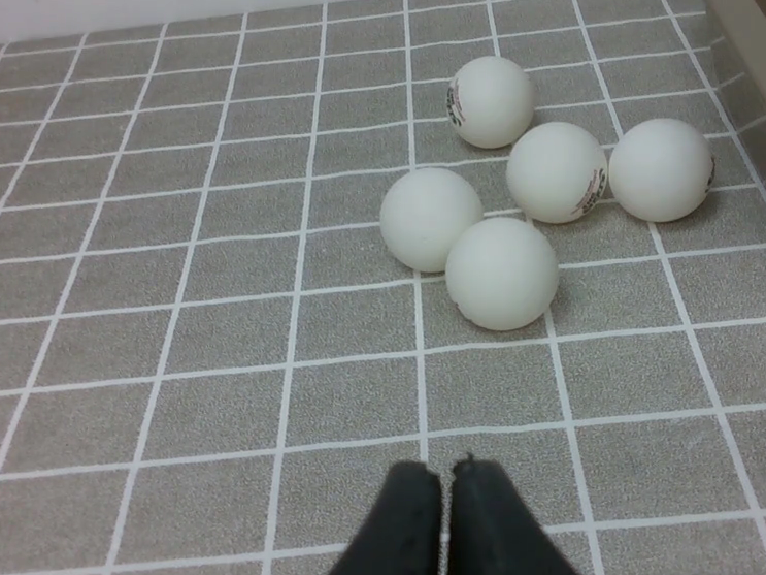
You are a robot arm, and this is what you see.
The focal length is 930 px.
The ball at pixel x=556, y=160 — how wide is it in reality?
approximately 4.0 centimetres
